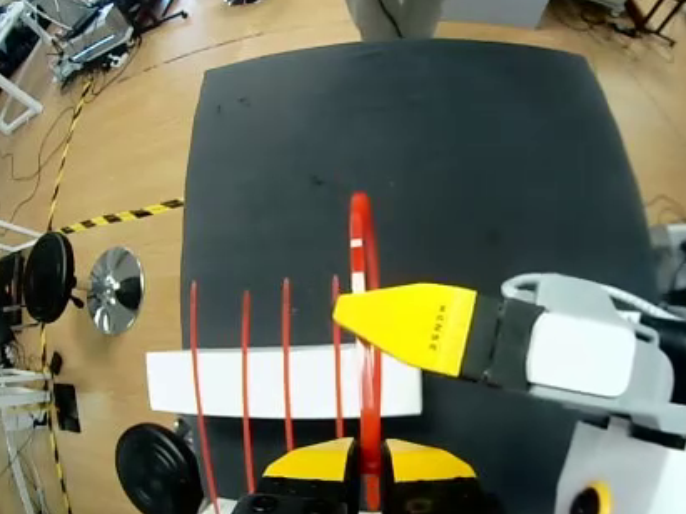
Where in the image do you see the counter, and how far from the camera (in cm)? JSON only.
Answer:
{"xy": [468, 146], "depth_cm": 44.5}

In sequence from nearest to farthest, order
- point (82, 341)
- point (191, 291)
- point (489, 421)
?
1. point (489, 421)
2. point (191, 291)
3. point (82, 341)

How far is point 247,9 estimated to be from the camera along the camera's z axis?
161.0 centimetres

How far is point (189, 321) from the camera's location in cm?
43.8

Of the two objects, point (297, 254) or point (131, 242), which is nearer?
point (297, 254)

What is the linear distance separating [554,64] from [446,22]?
1259mm

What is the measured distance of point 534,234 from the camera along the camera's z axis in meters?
0.409

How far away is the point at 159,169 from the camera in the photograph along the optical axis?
1.423m

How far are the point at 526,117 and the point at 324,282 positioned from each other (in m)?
0.378

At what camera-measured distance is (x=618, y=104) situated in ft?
4.058

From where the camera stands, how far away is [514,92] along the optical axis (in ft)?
1.499

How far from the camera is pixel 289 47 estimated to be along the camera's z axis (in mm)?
1478

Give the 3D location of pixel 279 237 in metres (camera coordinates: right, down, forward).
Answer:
(-0.081, -0.025, 0.446)

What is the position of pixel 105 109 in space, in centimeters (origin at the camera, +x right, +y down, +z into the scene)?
(-138.9, -88.4, 158.9)

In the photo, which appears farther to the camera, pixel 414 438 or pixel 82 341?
pixel 82 341

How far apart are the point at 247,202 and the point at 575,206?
0.448m

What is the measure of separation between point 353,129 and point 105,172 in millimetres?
1609

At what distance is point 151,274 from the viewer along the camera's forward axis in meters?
1.330

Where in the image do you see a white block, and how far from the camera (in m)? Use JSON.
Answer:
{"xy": [236, 382], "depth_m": 0.307}
